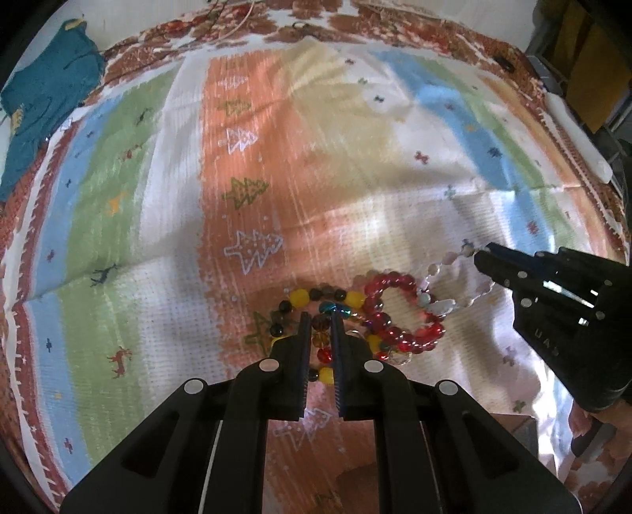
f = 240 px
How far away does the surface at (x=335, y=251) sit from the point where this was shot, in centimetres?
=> 18.7 centimetres
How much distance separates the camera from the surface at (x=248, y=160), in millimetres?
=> 215 millimetres
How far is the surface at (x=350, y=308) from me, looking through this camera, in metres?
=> 0.172 metres
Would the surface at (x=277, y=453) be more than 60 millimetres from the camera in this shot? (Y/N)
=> Y
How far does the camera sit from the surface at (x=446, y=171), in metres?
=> 0.231 metres
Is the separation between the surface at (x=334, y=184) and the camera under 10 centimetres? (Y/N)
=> N
